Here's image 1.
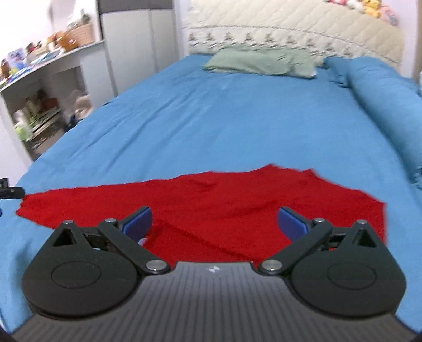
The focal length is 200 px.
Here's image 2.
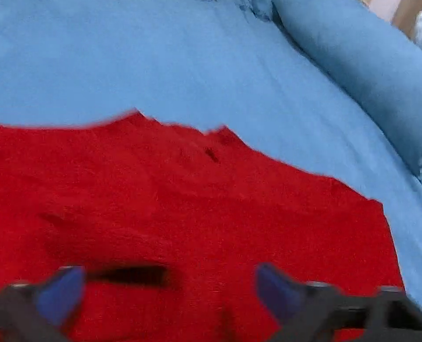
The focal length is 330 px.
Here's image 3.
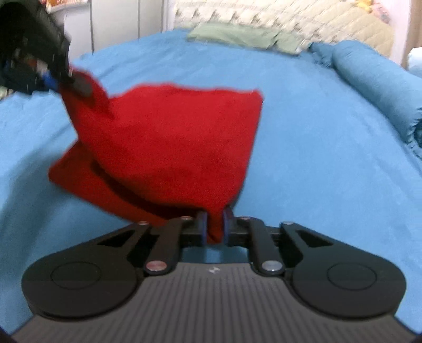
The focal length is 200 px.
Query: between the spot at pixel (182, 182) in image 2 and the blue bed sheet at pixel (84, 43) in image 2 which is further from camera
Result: The blue bed sheet at pixel (84, 43) in image 2
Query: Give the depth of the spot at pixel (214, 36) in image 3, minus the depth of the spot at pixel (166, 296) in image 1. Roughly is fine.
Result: 874 millimetres
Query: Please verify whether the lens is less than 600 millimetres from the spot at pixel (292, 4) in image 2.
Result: No
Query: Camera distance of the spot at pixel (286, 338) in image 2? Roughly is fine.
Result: 70 millimetres
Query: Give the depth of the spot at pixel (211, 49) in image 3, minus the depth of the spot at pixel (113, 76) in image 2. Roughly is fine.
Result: 358 millimetres
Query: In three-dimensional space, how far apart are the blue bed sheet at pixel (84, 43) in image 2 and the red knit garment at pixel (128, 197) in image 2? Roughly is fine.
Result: 311 millimetres
